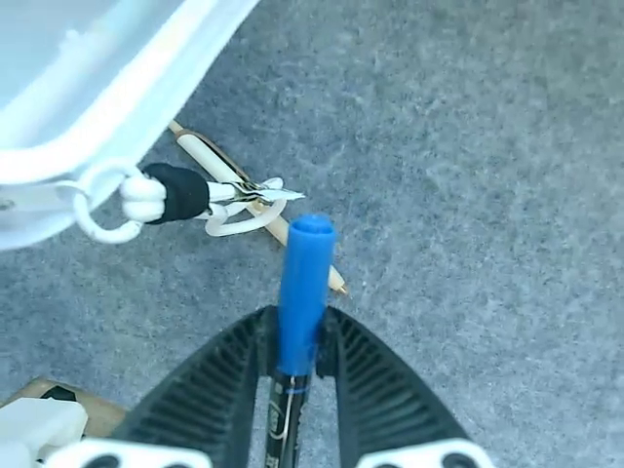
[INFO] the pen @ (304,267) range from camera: 11.9 centimetres
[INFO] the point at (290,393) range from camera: 12.7 centimetres
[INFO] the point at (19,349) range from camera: 28.8 centimetres
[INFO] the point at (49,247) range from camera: 28.2 centimetres
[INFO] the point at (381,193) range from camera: 25.8 centimetres
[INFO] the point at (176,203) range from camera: 14.1 centimetres
